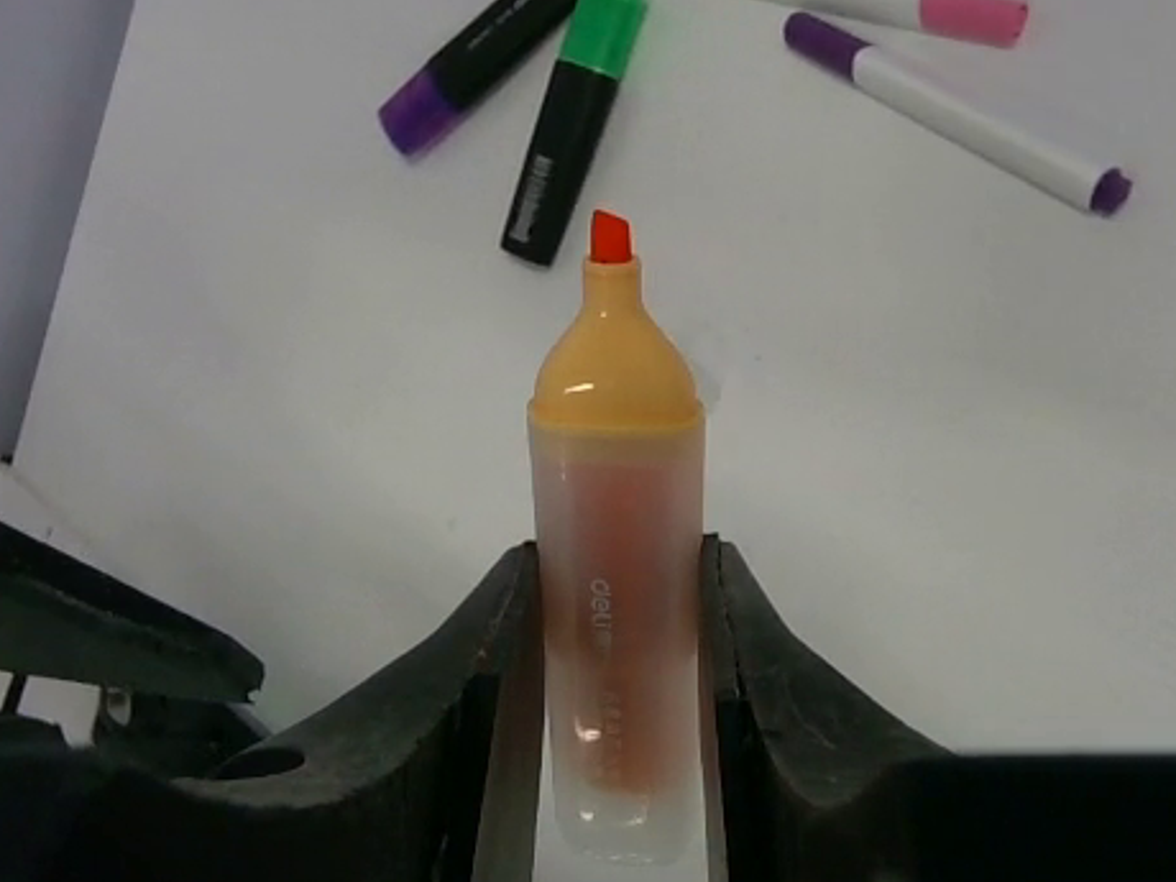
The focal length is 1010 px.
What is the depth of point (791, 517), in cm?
32.7
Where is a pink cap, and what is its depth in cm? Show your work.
Pixel: (959, 14)
Edges: (921, 7), (1024, 25)
Apparent span = √((1024 - 921)² + (25 - 7)²) = 105 px
Real span ≈ 3.1 cm
Distance from the camera = focal length · real span / apparent span = 1010 · 3.1 / 105 = 29.8 cm
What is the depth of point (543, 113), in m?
0.372
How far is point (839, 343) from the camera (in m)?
0.321
